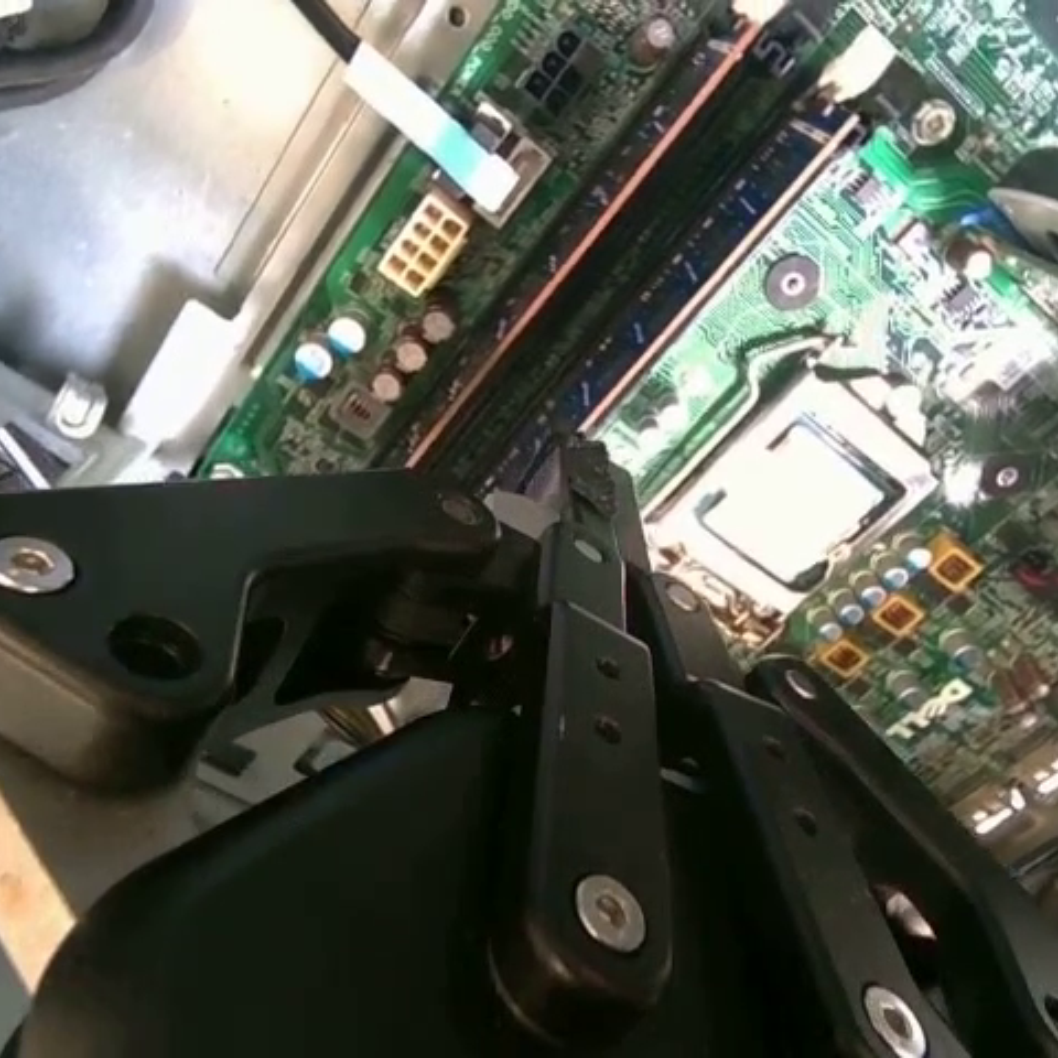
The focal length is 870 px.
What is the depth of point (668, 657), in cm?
10.8
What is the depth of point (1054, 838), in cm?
23.1
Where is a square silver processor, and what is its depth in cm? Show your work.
Pixel: (818, 474)
Edges: (707, 567), (885, 419)
Apparent size = √((885 - 707)² + (567 - 419)²) = 231 px
Physical size ≈ 5.5 cm
Depth = focal length · physical size / apparent size = 870 · 5.5 / 231 = 20.7 cm
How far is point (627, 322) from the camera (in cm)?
17.4
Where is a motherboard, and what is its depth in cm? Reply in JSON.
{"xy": [882, 276], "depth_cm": 18.6}
